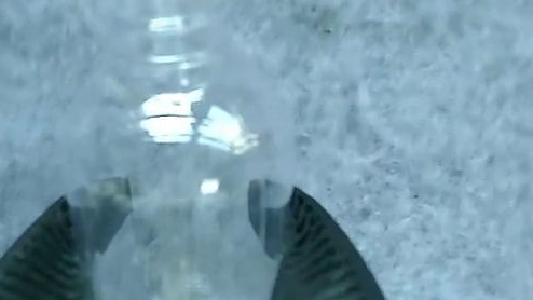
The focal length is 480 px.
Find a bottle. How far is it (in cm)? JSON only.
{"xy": [200, 133], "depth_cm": 12.5}
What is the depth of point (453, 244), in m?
0.143
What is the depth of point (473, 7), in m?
0.139
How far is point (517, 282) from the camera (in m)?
0.145
